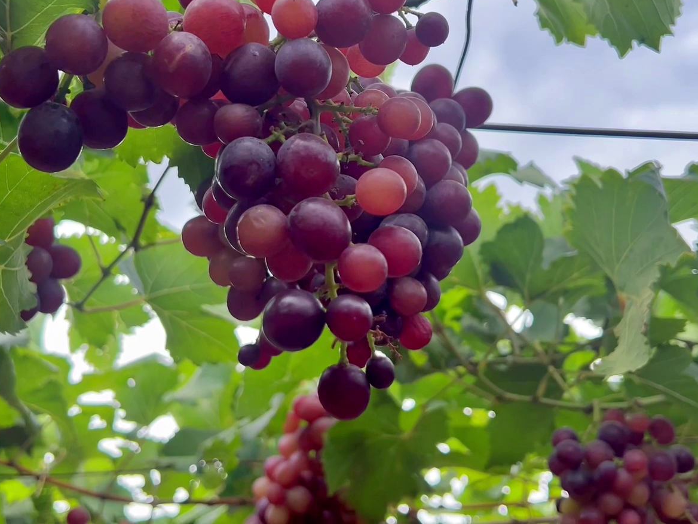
Looking through the camera, the grape bunch at pixel (x=222, y=57) is about 15.3 inches away.
The dark purple grape at pixel (x=49, y=137) lies at a distance from point (x=79, y=128) of about 0.5 inches.
From the viewpoint of this photo, the dark purple grape at pixel (x=49, y=137) is 14.2 inches away.
Point (x=79, y=128) is at a depth of 14.6 inches.
From where the picture was taken, point (x=314, y=173) is about 14.0 inches away.
A straight line from point (x=300, y=173) to the grape bunch at pixel (x=222, y=57) would be 2.3 inches long.
